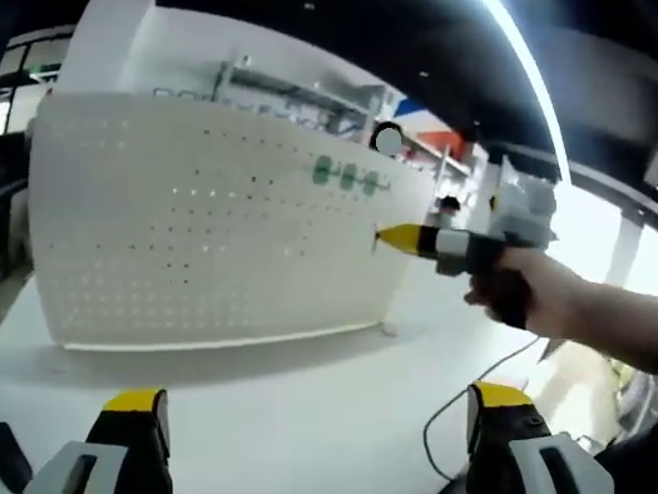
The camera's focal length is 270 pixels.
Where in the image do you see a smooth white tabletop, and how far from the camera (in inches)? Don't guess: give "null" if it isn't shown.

(x=286, y=423), 12 inches

